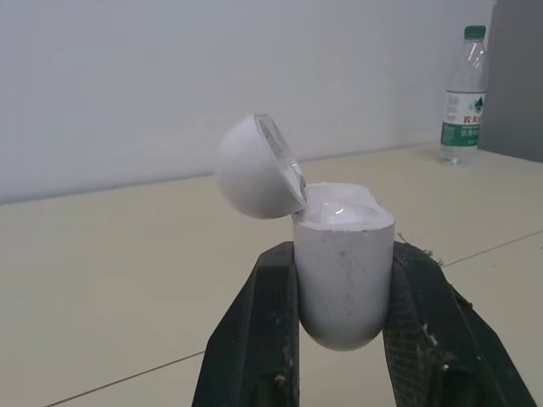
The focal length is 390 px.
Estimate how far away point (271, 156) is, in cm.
7.2
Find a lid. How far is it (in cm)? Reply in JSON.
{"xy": [260, 178], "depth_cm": 7.3}
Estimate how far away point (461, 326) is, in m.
0.06
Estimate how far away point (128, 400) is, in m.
0.24
